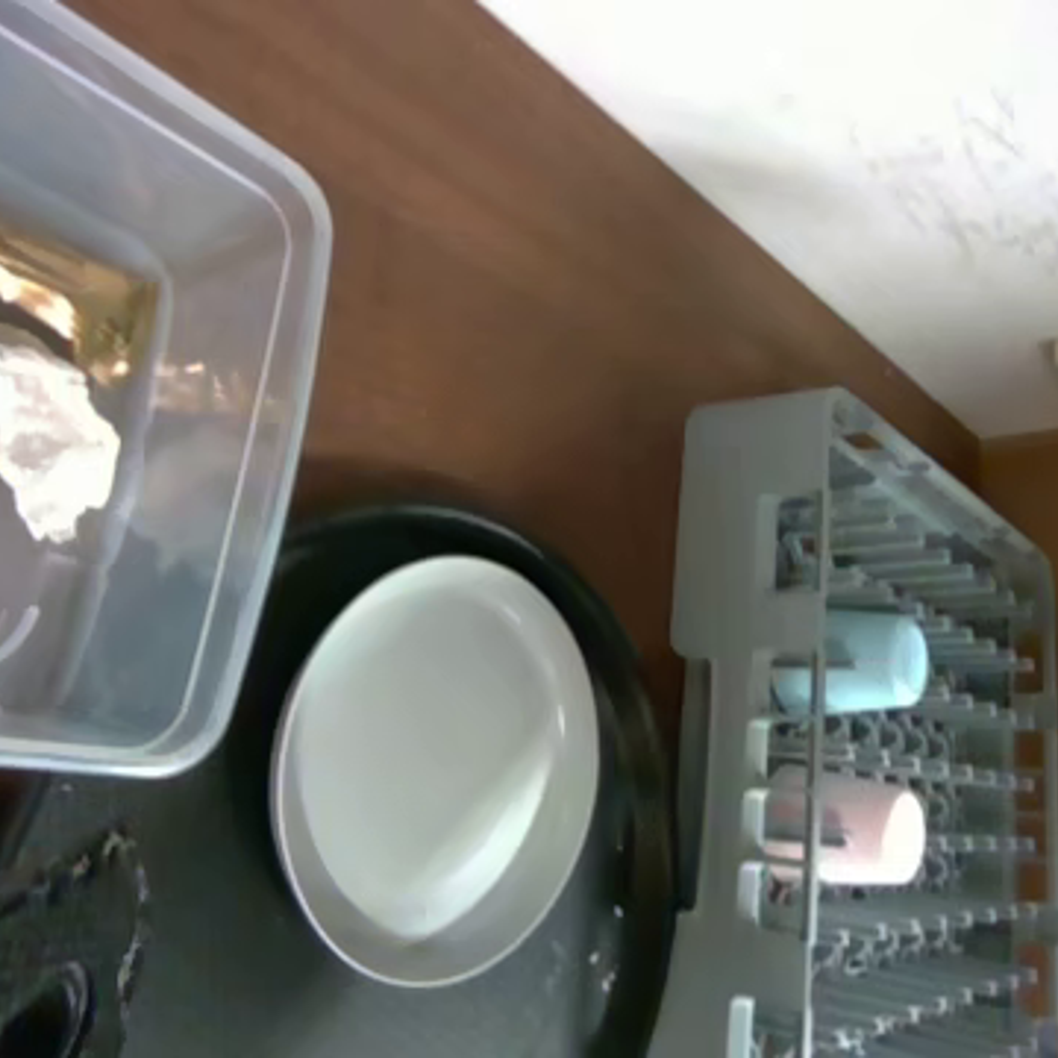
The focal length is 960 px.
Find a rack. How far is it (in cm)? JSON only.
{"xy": [821, 515], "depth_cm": 56.2}
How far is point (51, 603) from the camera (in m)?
0.320
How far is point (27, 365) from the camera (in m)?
0.293
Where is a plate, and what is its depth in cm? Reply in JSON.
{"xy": [433, 739], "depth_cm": 44.5}
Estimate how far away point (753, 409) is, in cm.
61.4
